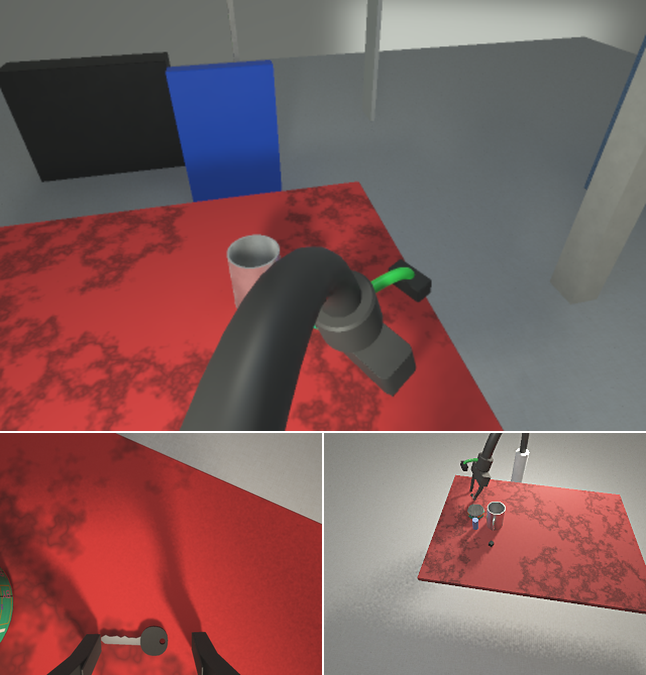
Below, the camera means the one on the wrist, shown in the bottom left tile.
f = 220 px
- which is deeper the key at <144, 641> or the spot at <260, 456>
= spot at <260, 456>
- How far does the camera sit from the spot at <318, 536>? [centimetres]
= 16.4
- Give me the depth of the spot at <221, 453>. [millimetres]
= 1118
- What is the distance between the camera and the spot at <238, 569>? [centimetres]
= 16.1
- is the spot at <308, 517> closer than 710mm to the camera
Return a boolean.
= false
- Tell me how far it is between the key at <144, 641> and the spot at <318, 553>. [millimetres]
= 143
